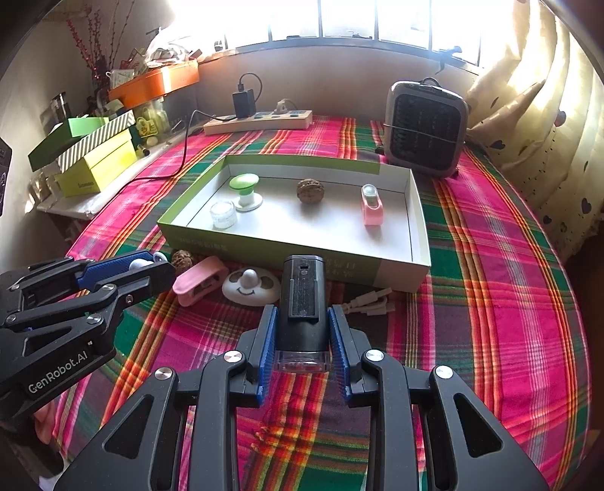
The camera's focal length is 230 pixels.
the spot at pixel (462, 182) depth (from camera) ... 28.8 cm
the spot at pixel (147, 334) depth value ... 15.7 cm
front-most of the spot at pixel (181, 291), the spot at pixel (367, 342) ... the spot at pixel (367, 342)
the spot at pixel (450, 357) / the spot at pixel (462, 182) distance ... 28.3 cm
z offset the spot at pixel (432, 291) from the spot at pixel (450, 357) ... 3.9 cm
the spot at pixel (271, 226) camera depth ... 23.1 cm
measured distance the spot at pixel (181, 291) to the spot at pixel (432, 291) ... 20.2 cm
